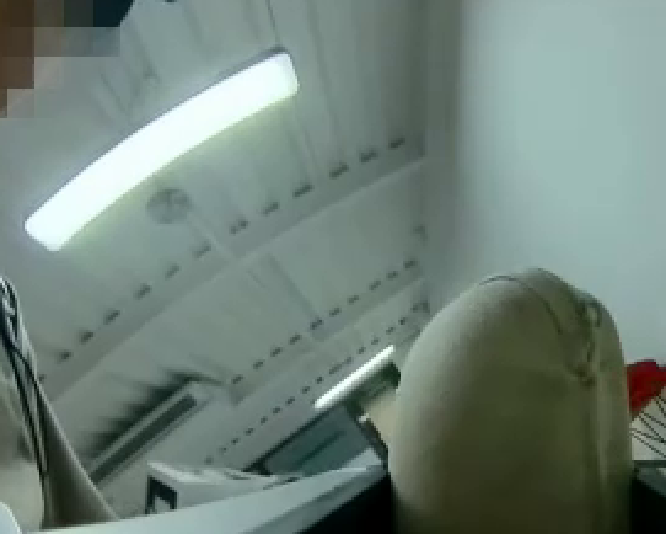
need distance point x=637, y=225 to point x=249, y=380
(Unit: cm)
~380.0 cm
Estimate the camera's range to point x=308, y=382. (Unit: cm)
~484.6 cm
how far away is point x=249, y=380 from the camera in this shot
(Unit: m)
~3.992 m
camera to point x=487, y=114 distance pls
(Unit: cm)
~159.6 cm
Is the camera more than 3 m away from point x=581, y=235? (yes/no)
no
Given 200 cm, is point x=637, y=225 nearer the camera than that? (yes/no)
yes
